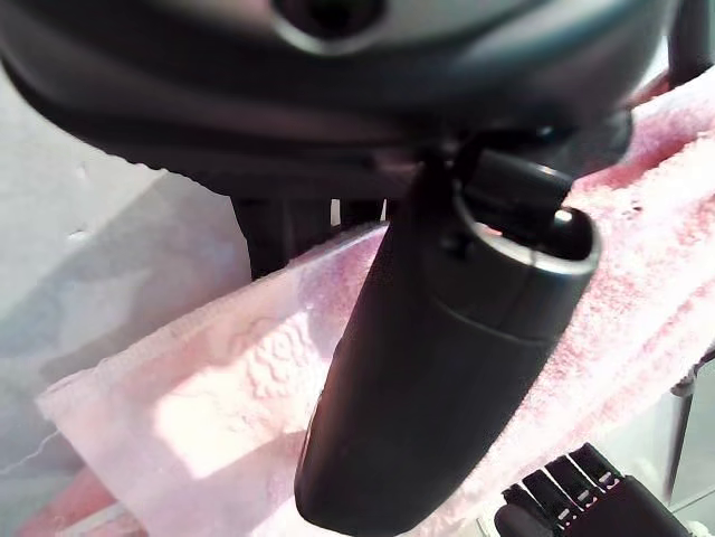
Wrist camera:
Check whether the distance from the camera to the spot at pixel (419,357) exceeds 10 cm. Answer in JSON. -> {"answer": false}
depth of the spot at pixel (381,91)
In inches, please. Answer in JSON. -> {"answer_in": 1.8}
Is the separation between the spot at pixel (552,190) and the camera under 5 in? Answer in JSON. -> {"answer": true}
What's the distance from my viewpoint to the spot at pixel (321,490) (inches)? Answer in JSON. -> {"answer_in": 3.4}
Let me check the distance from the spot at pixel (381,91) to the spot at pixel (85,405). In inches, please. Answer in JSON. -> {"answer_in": 5.2}
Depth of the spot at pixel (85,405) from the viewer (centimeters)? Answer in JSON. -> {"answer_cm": 11.1}
